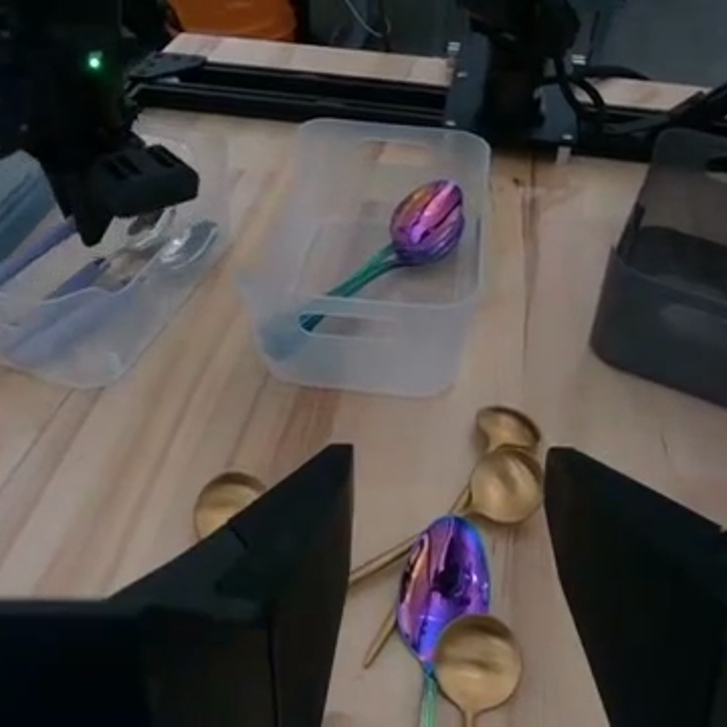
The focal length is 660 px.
- the rainbow spoon at (445, 576) camera range (centimeters): 31
- the rainbow spoon at (445, 576) vertical misalignment, end effector frame (centimeters): 14 down
